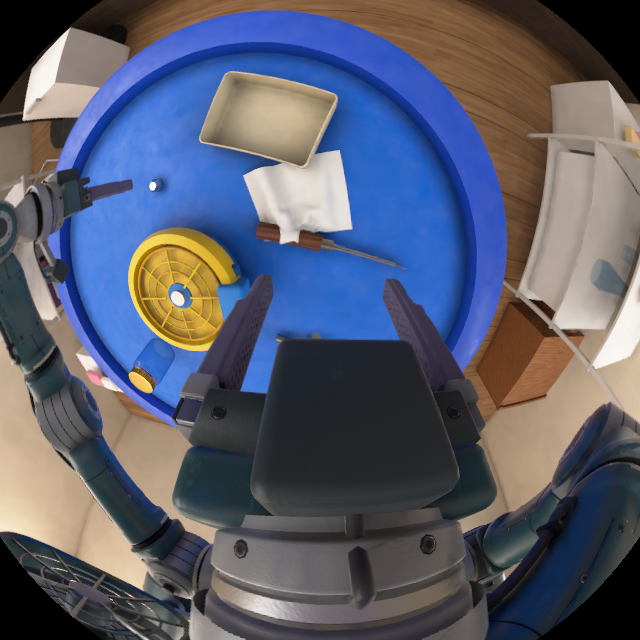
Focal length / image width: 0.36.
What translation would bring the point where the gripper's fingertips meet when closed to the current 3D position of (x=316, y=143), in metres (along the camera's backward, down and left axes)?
(-0.096, -0.224, 0.011)

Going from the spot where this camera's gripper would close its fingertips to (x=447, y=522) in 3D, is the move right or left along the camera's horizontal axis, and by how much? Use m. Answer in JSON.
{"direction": "right", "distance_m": 0.019}

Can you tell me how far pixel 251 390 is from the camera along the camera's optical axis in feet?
2.06

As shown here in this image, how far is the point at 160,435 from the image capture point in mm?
2141

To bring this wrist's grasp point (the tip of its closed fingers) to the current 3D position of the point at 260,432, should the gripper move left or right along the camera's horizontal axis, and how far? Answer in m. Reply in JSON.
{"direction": "left", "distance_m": 0.016}

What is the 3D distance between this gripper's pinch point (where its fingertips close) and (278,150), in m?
0.29

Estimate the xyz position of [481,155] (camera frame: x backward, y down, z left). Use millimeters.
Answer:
(-246, -267, -262)

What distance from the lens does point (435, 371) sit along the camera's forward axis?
86 millimetres

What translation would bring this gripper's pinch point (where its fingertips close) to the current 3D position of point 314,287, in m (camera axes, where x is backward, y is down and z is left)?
(-0.281, -0.038, 0.017)

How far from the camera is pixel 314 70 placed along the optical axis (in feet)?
0.72

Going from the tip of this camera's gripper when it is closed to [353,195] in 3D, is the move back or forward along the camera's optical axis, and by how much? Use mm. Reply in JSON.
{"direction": "forward", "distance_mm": 182}

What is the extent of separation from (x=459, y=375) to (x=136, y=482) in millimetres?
3124

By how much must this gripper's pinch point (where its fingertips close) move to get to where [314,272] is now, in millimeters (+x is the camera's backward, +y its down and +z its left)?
(-263, -64, 17)

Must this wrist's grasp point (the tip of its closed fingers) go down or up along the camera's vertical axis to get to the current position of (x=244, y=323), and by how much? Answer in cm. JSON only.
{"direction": "down", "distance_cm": 2.6}

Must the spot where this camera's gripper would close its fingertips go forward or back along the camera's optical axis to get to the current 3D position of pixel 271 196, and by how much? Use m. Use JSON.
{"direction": "forward", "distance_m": 0.164}

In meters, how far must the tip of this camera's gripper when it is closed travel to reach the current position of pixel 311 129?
0.30

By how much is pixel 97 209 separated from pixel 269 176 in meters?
0.44

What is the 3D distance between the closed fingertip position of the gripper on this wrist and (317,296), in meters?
0.29

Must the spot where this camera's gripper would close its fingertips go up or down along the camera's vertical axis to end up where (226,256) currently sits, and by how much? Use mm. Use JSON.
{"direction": "up", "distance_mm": 82}

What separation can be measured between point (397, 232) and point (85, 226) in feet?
2.42
